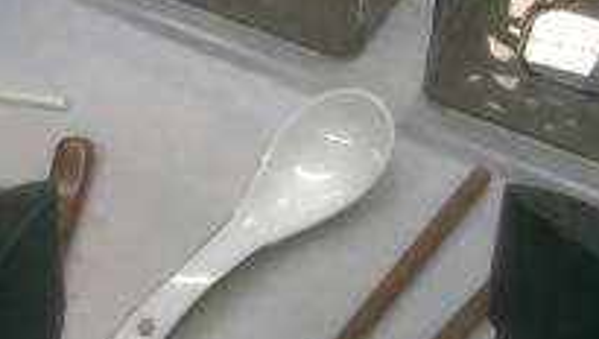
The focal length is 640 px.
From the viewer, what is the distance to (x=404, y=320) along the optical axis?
21.3 cm

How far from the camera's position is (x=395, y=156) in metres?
0.254

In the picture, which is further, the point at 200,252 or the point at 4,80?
the point at 4,80

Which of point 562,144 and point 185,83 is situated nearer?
point 562,144

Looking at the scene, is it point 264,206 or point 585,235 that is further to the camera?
point 264,206

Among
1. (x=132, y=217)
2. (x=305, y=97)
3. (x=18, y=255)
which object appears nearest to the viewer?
(x=18, y=255)

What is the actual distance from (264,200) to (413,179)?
0.057m

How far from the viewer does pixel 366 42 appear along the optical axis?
0.943ft

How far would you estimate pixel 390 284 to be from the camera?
0.717 feet

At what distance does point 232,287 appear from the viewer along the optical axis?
0.721 ft

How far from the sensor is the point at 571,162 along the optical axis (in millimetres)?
251

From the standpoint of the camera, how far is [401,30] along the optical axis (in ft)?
0.973

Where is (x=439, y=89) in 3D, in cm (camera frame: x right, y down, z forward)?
(5.4, -3.2, 26.2)

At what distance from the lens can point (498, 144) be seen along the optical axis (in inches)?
10.10

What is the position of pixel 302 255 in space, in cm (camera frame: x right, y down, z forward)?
(0.0, 3.1, 22.8)

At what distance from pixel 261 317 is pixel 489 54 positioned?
123 mm

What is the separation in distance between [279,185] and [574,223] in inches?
6.26

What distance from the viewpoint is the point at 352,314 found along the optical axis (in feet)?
0.703

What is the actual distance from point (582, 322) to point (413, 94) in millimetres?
193

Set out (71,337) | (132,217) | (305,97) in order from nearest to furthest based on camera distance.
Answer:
(71,337), (132,217), (305,97)

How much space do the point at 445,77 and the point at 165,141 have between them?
0.375ft

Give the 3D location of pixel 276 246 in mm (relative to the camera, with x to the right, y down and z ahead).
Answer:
(-9, 28, 230)
